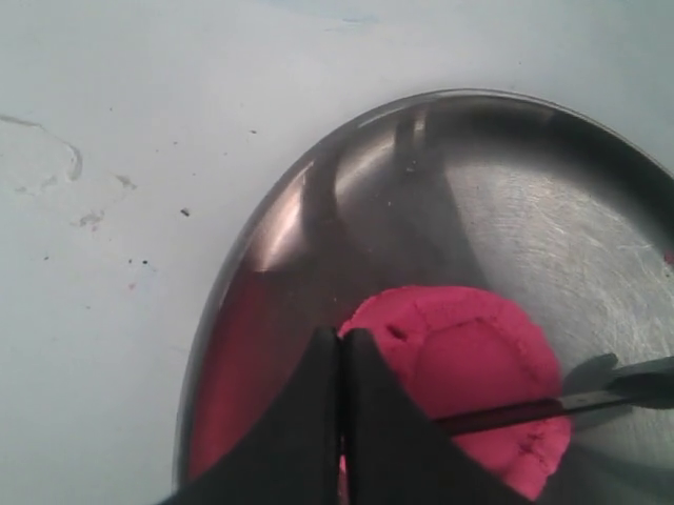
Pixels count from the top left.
Q1. what depth is the slim blade at column 527, row 408 at
I need it in cm. No need to be exact.
A1. 14 cm.

Q2. What's the depth to the spot at pixel column 587, row 256, in cm? No need to be exact.
A2. 22 cm.

